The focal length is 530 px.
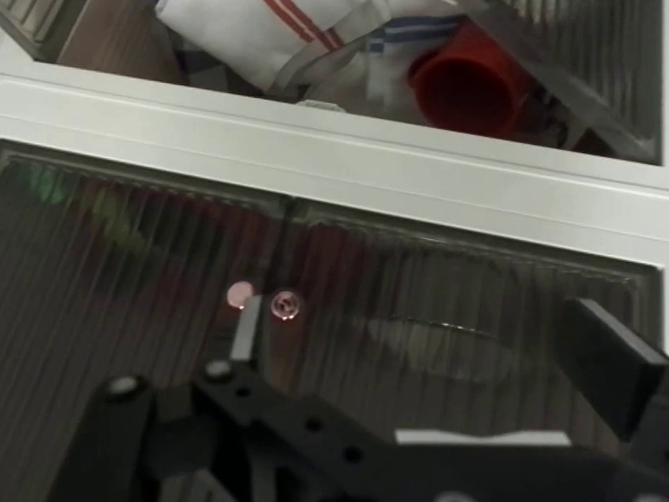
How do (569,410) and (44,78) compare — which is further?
(44,78)

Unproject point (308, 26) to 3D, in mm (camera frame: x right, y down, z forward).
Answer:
(-25, -217, 512)

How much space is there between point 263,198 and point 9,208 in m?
0.157

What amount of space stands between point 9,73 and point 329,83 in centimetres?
32.9

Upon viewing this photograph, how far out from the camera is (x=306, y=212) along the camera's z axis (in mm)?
302

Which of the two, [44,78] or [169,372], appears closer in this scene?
[169,372]

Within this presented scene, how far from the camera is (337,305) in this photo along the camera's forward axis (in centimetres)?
28.5

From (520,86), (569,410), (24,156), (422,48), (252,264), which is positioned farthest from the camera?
(422,48)

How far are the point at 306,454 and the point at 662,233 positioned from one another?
0.271m

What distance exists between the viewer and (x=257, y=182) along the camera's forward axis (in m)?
0.305

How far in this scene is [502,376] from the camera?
0.881 ft

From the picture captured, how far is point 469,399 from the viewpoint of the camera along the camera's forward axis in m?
0.265

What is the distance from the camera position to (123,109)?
1.066ft

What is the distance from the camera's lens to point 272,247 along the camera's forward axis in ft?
0.976

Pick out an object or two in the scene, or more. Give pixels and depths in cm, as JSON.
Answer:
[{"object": "door studs", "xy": [285, 305], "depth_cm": 28.5}, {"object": "red cup", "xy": [469, 89], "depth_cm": 46.5}]

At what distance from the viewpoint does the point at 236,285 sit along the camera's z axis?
290 millimetres

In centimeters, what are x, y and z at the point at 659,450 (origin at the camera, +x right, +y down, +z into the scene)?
(5.3, 3.3, 8.9)
